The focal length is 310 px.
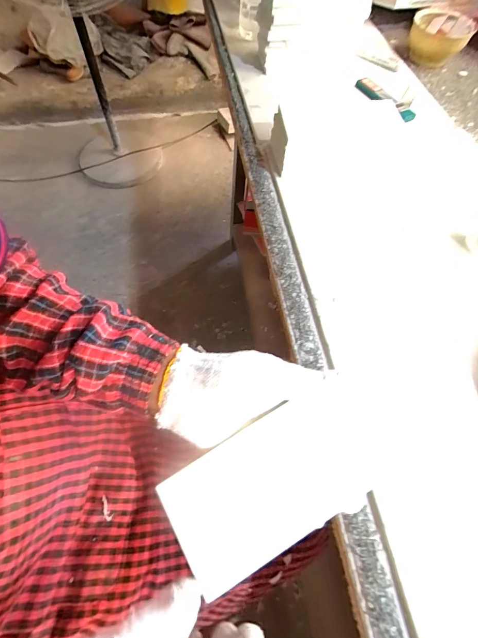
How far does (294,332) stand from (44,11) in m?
2.489

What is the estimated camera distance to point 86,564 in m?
0.299

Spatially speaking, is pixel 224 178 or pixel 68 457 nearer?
pixel 68 457

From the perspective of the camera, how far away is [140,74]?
1797 millimetres

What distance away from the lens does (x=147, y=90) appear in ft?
6.013

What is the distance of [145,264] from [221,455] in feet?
4.090

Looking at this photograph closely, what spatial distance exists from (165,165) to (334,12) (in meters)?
1.230

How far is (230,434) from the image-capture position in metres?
0.234

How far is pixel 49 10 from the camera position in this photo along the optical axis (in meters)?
1.576

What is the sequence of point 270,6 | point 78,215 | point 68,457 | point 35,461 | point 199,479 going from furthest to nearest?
point 78,215, point 270,6, point 68,457, point 35,461, point 199,479

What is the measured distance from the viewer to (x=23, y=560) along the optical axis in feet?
0.796

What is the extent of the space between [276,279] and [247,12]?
0.532 metres

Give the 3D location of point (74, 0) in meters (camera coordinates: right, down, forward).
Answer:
(-0.579, -1.122, 1.005)

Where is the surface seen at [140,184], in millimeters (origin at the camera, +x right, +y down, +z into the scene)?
(-477, -652, 1449)

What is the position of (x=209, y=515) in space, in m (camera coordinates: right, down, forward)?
(-0.021, 0.134, 0.222)

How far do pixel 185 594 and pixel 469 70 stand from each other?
83.8 cm

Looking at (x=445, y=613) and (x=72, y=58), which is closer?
(x=445, y=613)

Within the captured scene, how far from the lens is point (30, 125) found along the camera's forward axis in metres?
1.875

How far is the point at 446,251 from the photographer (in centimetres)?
36.5

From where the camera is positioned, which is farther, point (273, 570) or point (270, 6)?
point (270, 6)

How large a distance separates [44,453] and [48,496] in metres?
0.035

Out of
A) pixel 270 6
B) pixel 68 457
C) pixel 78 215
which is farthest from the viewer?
pixel 78 215

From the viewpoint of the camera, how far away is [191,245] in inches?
53.32
